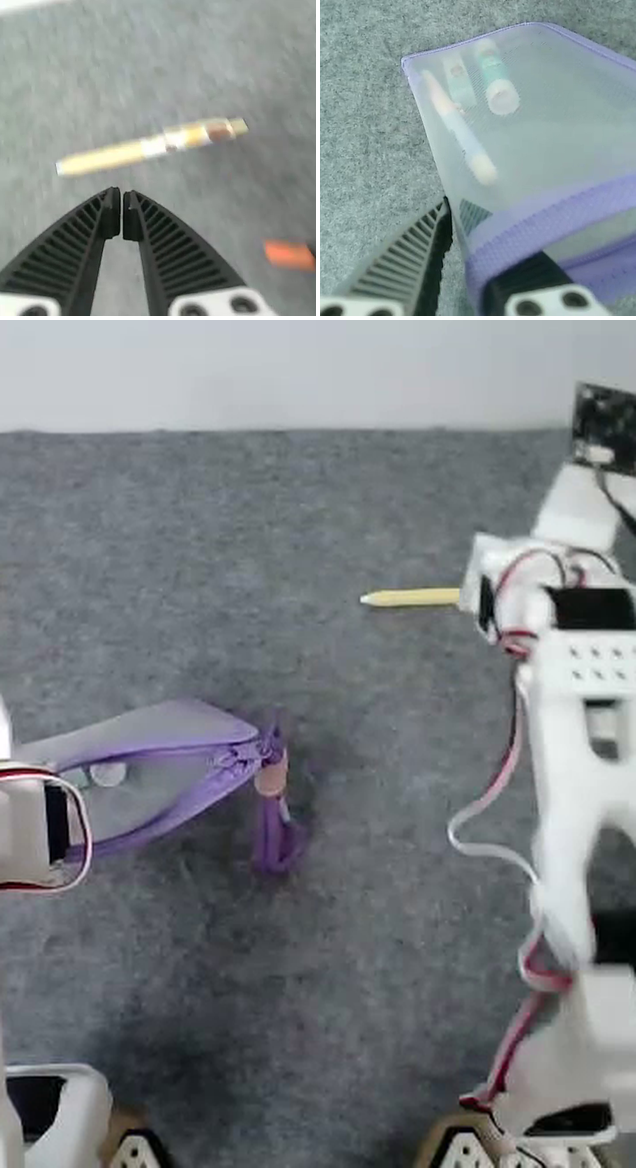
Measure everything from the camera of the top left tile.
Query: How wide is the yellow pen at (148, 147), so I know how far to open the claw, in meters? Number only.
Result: 0.018
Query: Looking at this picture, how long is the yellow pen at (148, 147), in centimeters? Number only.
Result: 15.5
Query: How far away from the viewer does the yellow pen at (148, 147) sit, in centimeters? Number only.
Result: 25.5
